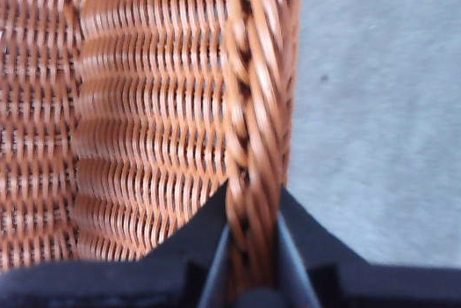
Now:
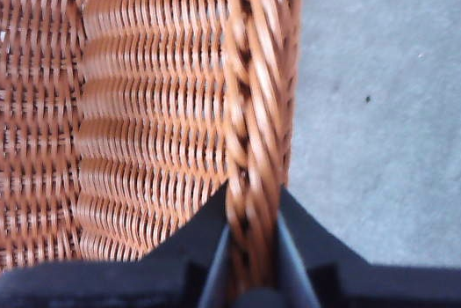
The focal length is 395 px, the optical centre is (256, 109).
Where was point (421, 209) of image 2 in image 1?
[387, 187]
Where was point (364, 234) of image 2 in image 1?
[332, 220]
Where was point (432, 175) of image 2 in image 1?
[395, 150]
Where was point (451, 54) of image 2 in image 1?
[405, 22]
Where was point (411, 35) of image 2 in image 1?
[363, 8]
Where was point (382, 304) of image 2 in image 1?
on the gripper
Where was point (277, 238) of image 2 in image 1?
on the gripper
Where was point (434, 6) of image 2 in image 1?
out of view
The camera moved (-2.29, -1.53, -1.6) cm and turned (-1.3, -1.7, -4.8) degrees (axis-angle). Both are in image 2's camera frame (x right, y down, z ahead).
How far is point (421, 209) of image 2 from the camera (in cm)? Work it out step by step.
Match in image 1: (387, 187)
Lens distortion: small
With the camera's turn undone = (387, 187) rotated by (1.3, 1.7, 4.8) degrees = (393, 190)
Disparity in x = 393 - 421 = -28 px
Pixels from centre = 393 - 256 = 137 px
Depth = (focal length * move right - pixels from centre * move ahead) / disparity = (395 * (-2.29) - 137 * (-1.6)) / (-28) = (-904.55 - (-219.2)) / (-28) = -685.35 / (-28) = 24.5 cm
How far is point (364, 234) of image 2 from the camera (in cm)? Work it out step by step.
Match in image 1: (332, 220)
Lens distortion: small
With the camera's turn undone = (332, 220) rotated by (1.3, 1.7, 4.8) degrees = (334, 217)
Disparity in x = 334 - 364 = -30 px
Pixels from centre = 334 - 256 = 78 px
Depth = (focal length * move right - pixels from centre * move ahead) / disparity = (395 * (-2.29) - 78 * (-1.6)) / (-30) = (-904.55 - (-124.8)) / (-30) = -779.75 / (-30) = 26.0 cm
